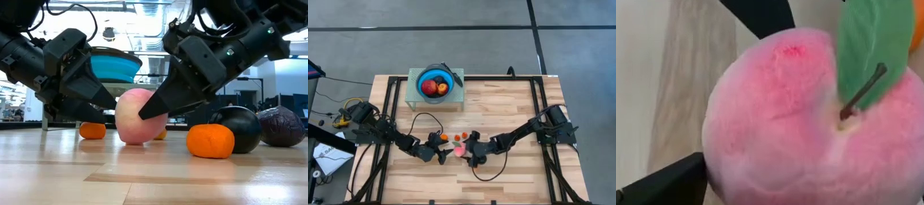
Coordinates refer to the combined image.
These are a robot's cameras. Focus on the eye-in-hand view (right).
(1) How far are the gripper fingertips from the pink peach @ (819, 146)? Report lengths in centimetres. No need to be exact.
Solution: 3 cm
